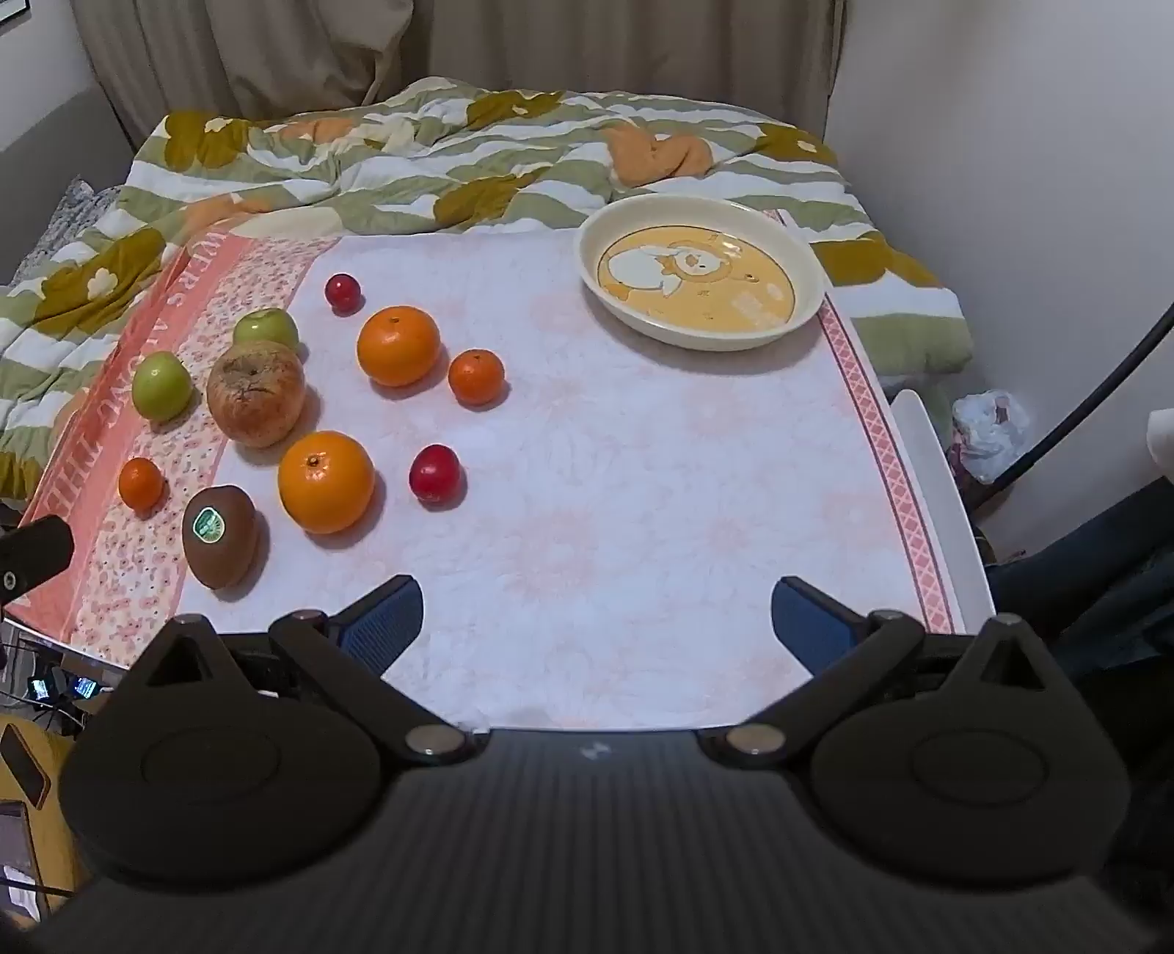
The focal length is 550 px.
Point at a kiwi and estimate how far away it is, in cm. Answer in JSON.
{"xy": [221, 514], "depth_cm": 25.7}
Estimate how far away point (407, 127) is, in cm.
100.4
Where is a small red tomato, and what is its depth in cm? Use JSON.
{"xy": [434, 478], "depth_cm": 29.7}
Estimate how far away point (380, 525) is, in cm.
30.1
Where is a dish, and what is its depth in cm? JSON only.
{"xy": [695, 273], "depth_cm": 43.2}
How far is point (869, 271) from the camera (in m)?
0.603
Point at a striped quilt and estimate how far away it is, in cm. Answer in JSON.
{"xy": [442, 157], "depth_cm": 94.8}
